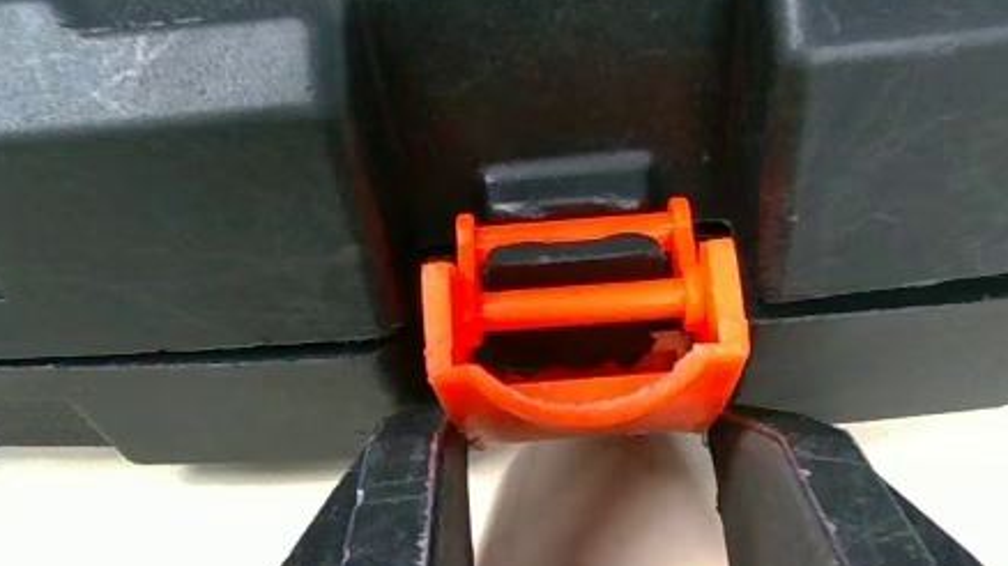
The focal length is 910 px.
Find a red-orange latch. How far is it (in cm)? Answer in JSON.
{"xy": [673, 380], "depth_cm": 7.9}
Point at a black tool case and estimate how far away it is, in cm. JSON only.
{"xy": [153, 125], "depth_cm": 6.5}
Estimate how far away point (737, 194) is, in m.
0.08
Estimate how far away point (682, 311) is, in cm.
8.0
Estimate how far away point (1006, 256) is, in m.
0.08
